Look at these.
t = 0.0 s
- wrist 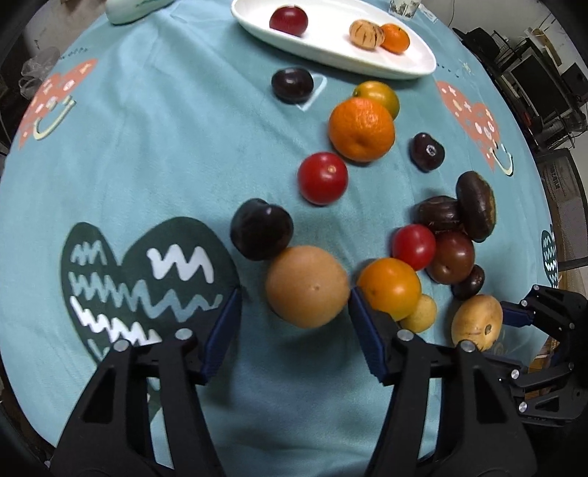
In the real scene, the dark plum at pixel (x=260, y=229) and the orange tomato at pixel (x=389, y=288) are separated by 7 cm, point to point.
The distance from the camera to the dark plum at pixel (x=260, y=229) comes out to 11 cm.
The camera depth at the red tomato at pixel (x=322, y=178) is 12 cm.
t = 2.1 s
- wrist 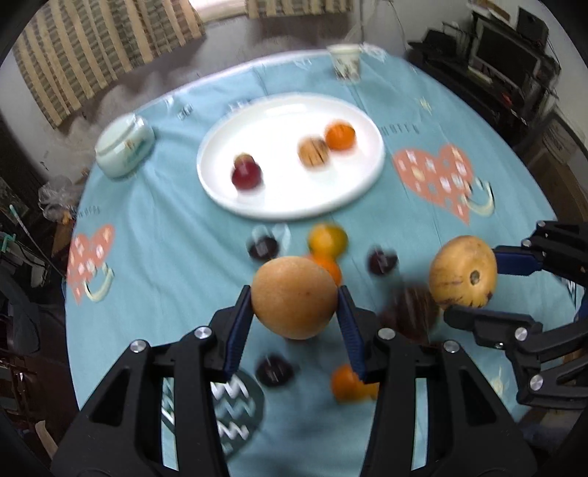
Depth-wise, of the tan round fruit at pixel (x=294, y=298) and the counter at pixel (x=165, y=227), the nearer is the tan round fruit.
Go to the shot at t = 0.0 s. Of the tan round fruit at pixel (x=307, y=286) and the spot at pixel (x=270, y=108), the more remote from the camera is the spot at pixel (x=270, y=108).
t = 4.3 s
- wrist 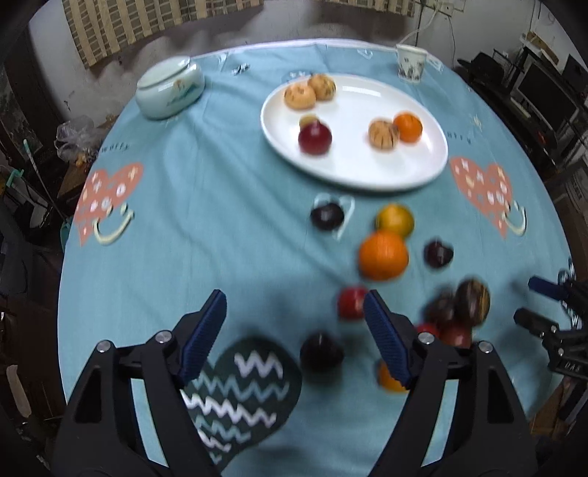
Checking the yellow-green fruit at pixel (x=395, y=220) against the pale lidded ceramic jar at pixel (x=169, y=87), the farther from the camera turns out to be the pale lidded ceramic jar.
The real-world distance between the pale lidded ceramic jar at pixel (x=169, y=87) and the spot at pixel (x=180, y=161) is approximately 15 cm.
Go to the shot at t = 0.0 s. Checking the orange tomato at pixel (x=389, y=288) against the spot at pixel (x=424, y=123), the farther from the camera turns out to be the spot at pixel (x=424, y=123).
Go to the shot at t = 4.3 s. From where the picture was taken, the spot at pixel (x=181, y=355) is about 7 cm away.
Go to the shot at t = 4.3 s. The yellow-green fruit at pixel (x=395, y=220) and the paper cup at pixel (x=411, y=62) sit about 39 cm from each other.
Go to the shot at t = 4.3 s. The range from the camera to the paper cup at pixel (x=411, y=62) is 32 cm.
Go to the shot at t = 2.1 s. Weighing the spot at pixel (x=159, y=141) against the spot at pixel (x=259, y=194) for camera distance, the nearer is the spot at pixel (x=259, y=194).
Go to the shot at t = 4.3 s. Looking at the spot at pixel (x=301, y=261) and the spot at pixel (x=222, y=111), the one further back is the spot at pixel (x=222, y=111).
